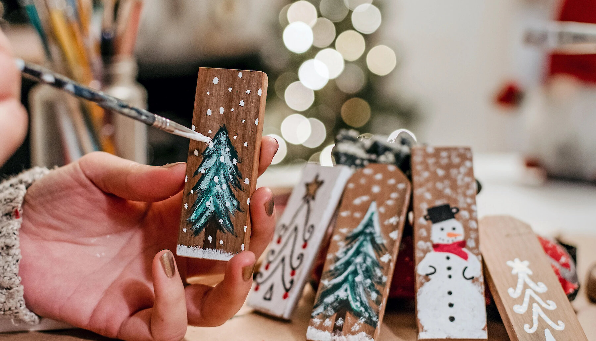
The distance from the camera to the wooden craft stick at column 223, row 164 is 23.7 cm.
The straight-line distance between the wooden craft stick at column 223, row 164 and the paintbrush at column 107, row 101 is 5.6 cm.
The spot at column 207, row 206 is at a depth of 23.6 cm.
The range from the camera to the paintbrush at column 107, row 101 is 20.2 cm.
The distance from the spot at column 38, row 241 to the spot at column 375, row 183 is 16.0 cm.
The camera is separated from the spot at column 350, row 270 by 25.3 cm.
